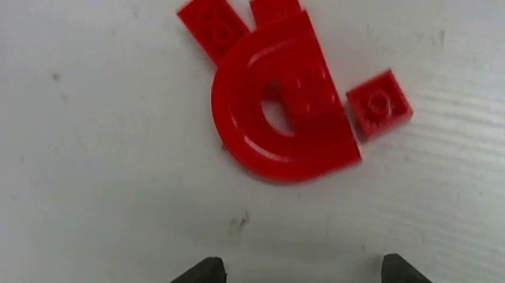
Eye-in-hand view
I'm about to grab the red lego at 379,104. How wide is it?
About 0.017 meters
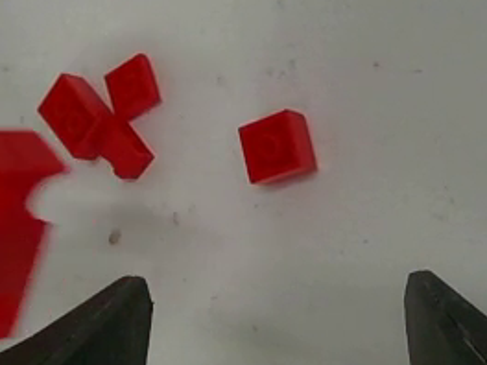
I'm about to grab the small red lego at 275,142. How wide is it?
About 0.019 meters
